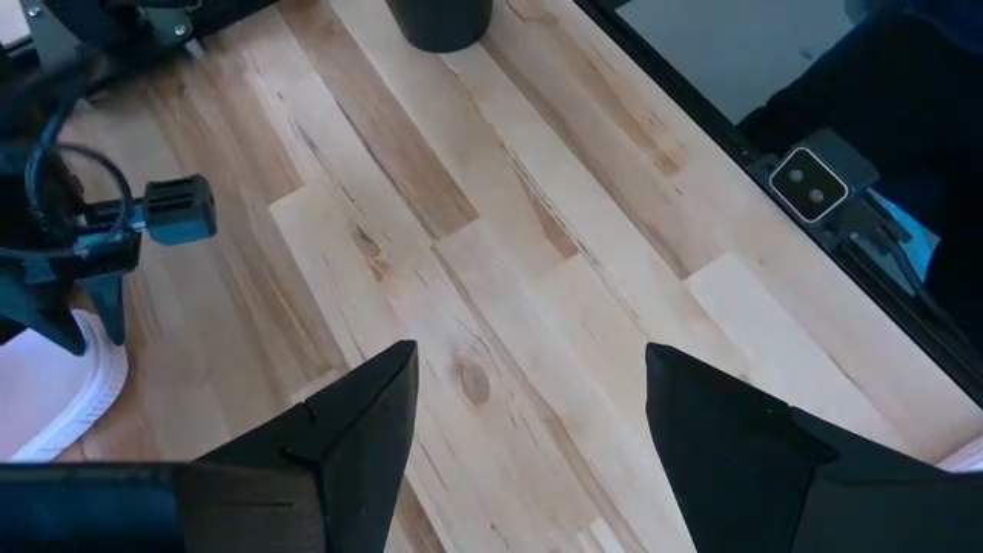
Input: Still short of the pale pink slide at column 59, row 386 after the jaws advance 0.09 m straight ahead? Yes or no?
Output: Yes.
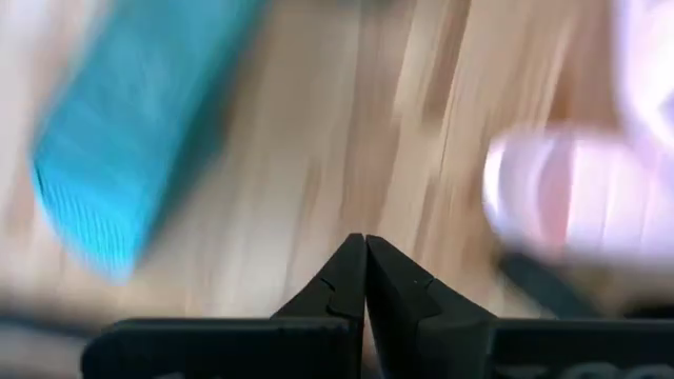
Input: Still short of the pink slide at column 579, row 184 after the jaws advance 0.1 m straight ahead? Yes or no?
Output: Yes.
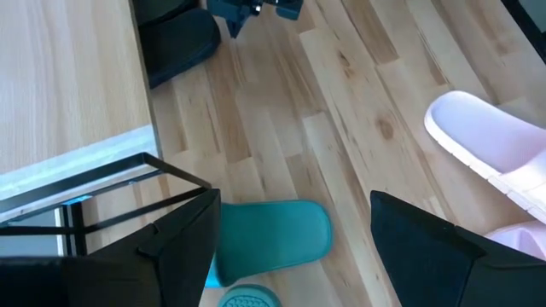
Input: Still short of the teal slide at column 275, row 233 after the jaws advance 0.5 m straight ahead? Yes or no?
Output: No.
